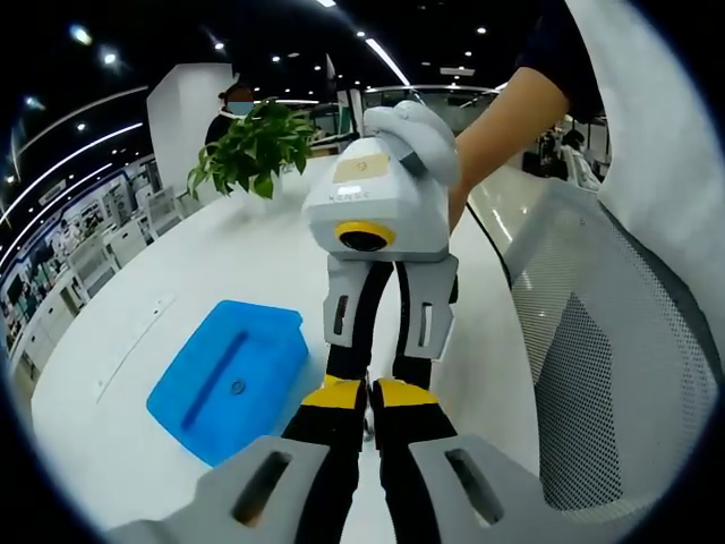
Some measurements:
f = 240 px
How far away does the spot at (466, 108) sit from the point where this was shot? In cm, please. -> 431.6 centimeters.
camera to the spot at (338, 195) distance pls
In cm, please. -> 9.8 centimeters.
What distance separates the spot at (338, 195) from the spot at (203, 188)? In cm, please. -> 308.8 centimeters.
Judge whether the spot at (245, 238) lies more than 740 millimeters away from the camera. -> No.
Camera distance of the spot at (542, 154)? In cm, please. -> 368.6 centimeters.
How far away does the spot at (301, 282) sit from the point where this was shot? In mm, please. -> 359 millimeters.
